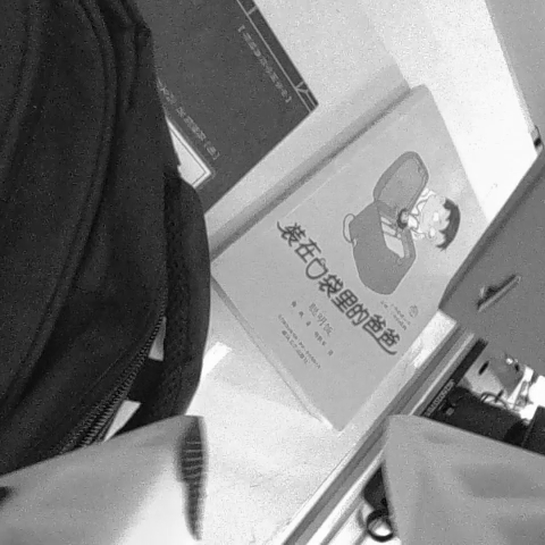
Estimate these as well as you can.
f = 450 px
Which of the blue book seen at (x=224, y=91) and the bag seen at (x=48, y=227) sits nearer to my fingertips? bag
